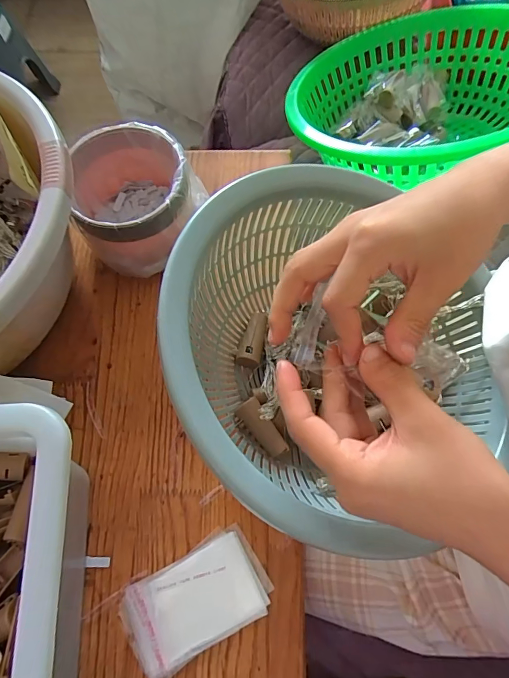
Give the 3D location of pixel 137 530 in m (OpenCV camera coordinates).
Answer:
(-0.098, 0.162, 0.342)

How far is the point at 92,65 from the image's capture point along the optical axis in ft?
4.165

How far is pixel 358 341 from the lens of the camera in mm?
210

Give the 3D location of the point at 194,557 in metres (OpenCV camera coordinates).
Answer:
(-0.049, 0.178, 0.331)

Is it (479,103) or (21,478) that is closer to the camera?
(21,478)

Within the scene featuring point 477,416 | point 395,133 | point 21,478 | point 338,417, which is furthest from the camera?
point 395,133

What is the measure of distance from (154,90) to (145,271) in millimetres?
610

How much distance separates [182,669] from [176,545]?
0.085m

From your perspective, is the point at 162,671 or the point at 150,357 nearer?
the point at 162,671

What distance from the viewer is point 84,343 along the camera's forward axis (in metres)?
0.399

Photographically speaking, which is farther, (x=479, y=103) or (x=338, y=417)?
(x=479, y=103)

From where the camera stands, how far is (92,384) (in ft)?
1.267

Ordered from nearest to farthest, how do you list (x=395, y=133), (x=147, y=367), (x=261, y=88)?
(x=147, y=367)
(x=395, y=133)
(x=261, y=88)

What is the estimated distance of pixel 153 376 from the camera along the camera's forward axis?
0.392m

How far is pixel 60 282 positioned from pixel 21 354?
0.300 feet

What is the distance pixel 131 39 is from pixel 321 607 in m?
0.904

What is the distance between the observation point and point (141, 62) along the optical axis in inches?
30.00

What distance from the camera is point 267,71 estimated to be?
0.663 metres

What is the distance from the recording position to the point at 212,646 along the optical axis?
0.311 metres

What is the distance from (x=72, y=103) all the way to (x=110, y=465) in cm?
128.1

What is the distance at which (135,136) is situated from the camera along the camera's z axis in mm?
394

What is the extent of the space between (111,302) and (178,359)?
207mm

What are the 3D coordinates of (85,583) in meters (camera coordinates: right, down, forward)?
(-0.135, 0.197, 0.326)
